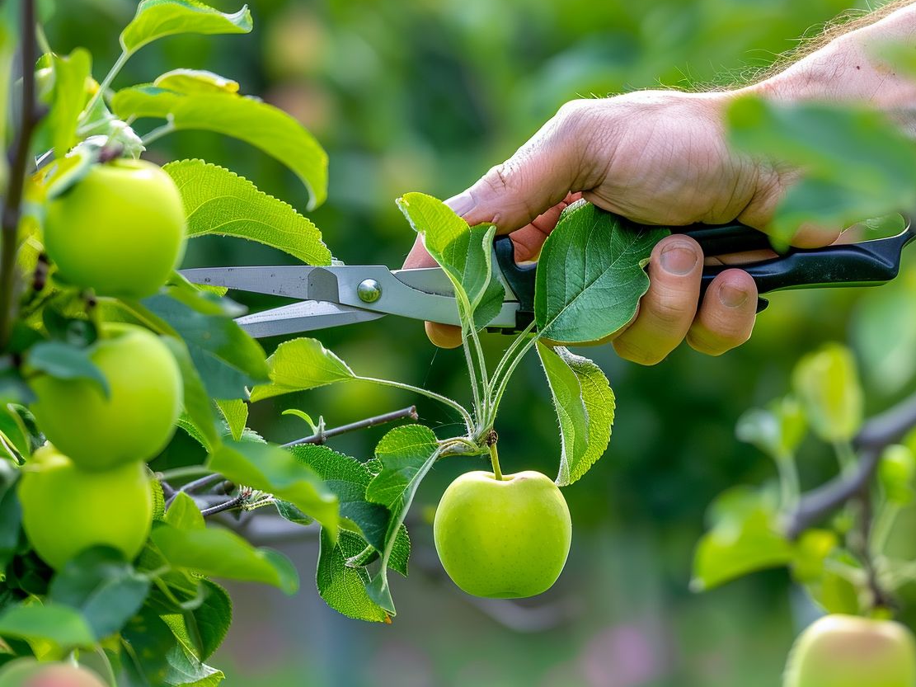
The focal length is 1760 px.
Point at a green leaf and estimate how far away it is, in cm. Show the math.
Position in the image: (235, 125)
Edge pixels: (119, 91), (326, 162)
Size in the image = sqrt((326 - 119)**2 + (162 - 91)**2) = 219 px
True size ~ 8.3 cm
Distance from the camera = focal length * true size / size in the image = 1760 * 8.3 / 219 = 66.7 cm
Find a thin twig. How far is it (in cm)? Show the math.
Position in the image: (311, 440)
Edge pixels: (166, 505), (415, 406)
Size in the image = sqrt((415 - 166)**2 + (505 - 406)**2) = 268 px
True size ~ 12.8 cm
Distance from the camera = focal length * true size / size in the image = 1760 * 12.8 / 268 = 84.1 cm
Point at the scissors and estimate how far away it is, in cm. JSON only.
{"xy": [516, 310], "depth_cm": 90.9}
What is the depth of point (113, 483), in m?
0.651
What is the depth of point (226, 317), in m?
0.681
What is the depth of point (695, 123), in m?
0.977
